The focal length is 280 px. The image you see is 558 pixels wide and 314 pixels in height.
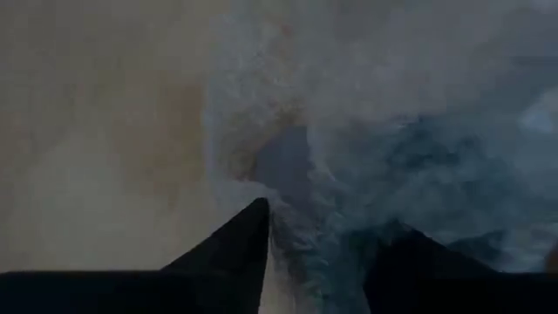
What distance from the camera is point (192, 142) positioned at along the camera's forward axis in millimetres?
171

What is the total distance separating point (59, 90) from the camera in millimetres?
147

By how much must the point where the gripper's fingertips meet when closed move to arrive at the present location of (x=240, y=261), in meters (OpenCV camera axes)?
(-0.019, 0.003, -0.051)

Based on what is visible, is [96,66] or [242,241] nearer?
[242,241]

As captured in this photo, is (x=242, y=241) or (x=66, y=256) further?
(x=66, y=256)

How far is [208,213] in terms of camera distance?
7.15 inches

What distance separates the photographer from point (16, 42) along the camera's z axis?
0.14m

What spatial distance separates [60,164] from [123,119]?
0.04 m

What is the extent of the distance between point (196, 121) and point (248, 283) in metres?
0.12

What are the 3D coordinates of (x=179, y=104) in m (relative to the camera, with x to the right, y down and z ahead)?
(-0.059, -0.032, 0.166)

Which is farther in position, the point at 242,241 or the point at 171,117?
the point at 171,117

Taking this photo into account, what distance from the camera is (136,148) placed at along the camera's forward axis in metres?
0.16

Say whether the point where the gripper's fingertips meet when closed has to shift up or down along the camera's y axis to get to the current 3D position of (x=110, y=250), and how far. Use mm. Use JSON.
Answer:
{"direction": "down", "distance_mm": 36}

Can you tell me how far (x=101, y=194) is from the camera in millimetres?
161

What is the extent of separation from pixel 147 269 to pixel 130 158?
7.0cm

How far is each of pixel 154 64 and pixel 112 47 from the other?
0.073 feet

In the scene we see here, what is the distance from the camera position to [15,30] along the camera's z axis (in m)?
0.14

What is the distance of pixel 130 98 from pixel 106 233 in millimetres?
79

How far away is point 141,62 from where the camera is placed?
0.16 metres

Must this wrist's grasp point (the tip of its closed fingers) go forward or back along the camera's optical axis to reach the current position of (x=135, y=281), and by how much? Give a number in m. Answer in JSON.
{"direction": "back", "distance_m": 0.076}

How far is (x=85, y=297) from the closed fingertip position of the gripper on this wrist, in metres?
0.08

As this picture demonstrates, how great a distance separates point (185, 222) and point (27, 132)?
95 millimetres

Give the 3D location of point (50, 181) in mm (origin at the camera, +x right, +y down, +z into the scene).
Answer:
(-124, 13, 152)

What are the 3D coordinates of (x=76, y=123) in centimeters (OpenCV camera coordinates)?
(-11.0, -1.9, 15.1)

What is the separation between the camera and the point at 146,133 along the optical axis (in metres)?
0.16
